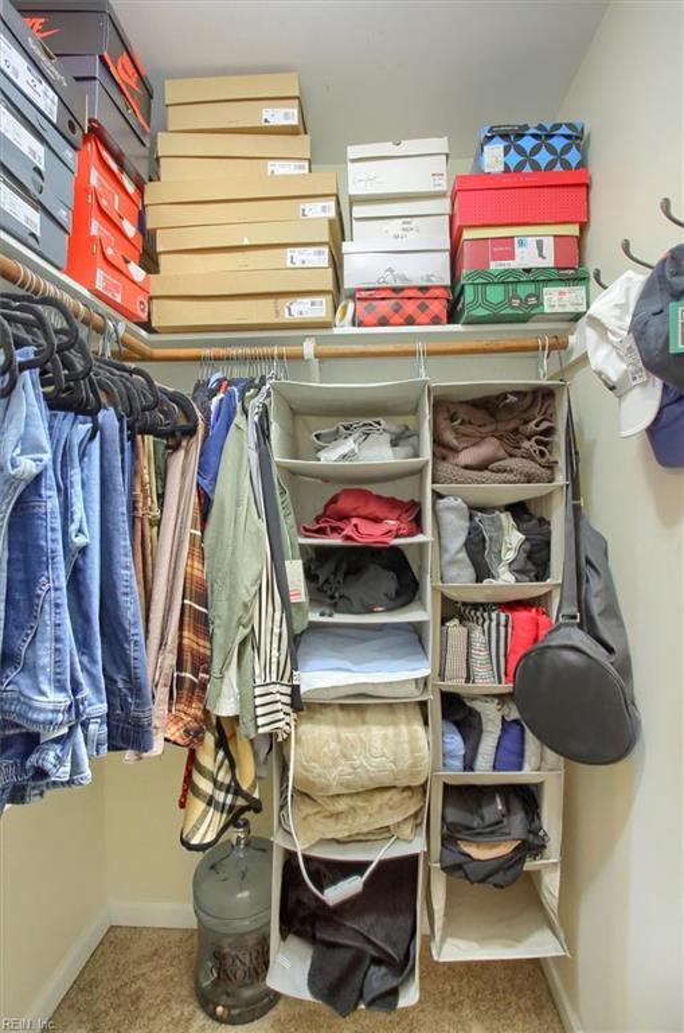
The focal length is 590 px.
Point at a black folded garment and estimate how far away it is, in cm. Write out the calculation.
Location: (354, 931)
Endpoints: (335, 861), (376, 1010)
Apparent size = sqrt((376 - 335)^2 + (1010 - 861)^2) = 155 px
Real size ≈ 35.5 cm
Distance = focal length * real size / apparent size = 590 * 35.5 / 155 = 135.1 cm
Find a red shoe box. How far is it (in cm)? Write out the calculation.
Location: (519, 199)
Endpoints: (453, 206), (587, 193)
Apparent size = sqrt((587 - 453)^2 + (206 - 193)^2) = 135 px
Real size ≈ 31.0 cm
Distance = focal length * real size / apparent size = 590 * 31.0 / 135 = 135.5 cm
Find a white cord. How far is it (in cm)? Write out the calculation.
Location: (297, 841)
Endpoints: (290, 714), (340, 903)
Apparent size = sqrt((340 - 290)^2 + (903 - 714)^2) = 196 px
Real size ≈ 41.4 cm
Distance = focal length * real size / apparent size = 590 * 41.4 / 196 = 124.6 cm
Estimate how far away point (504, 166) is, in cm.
137.1
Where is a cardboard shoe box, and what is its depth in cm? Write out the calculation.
Location: (243, 211)
Endpoints: (147, 217), (339, 209)
Apparent size = sqrt((339 - 147)^2 + (217 - 209)^2) = 192 px
Real size ≈ 45.1 cm
Distance = focal length * real size / apparent size = 590 * 45.1 / 192 = 138.6 cm
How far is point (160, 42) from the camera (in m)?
1.34
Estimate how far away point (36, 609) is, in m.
0.82
